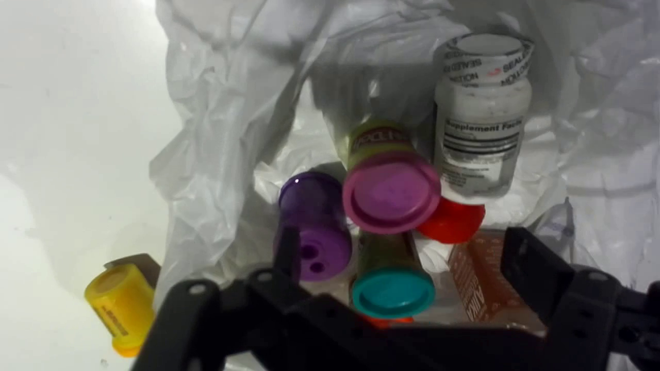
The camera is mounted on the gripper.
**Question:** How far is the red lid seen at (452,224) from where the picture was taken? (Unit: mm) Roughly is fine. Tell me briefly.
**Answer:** About 228 mm.

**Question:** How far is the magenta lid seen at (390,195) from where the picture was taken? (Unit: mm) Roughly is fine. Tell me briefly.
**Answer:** About 196 mm.

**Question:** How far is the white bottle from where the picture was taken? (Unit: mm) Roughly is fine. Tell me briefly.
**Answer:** About 174 mm.

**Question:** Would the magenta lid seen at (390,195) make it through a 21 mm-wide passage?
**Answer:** No.

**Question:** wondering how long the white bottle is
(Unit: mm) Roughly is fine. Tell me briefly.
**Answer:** I'd put the white bottle at 88 mm.

